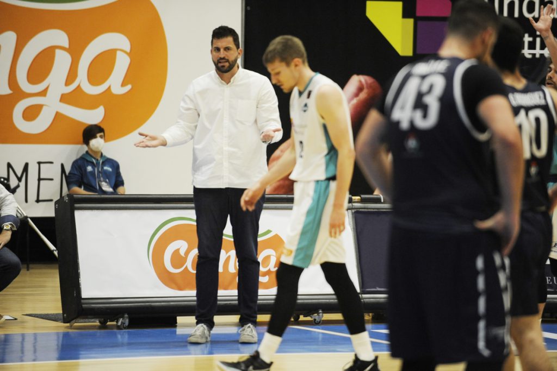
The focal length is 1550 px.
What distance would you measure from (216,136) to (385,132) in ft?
20.4

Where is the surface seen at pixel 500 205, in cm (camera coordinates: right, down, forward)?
(75, 7, 523)

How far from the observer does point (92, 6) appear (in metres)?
23.7

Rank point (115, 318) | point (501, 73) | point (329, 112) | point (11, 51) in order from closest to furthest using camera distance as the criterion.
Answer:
point (501, 73) < point (329, 112) < point (115, 318) < point (11, 51)

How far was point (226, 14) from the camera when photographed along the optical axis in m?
24.2

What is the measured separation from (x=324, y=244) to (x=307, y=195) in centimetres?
29

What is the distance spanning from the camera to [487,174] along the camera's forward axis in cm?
513

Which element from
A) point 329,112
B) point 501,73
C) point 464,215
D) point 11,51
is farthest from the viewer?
point 11,51

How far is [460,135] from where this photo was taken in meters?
4.99

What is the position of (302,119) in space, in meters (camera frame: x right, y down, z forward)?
(0.14, -0.37, 8.76)

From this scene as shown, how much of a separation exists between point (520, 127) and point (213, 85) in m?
5.38

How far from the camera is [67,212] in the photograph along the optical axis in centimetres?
1294

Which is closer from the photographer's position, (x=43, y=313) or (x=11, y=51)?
(x=43, y=313)

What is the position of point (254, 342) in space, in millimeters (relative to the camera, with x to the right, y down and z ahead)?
(-177, 1148, 11344)

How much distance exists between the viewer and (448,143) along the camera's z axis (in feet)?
16.4

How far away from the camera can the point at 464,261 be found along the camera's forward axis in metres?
5.04

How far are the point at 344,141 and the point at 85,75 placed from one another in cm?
1557

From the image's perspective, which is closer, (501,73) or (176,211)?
(501,73)

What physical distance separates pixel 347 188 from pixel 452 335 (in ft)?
11.1

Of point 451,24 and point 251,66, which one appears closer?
point 451,24

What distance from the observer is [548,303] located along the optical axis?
13.8 m

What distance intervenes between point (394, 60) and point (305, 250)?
1654 centimetres

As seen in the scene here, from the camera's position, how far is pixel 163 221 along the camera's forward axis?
1327cm
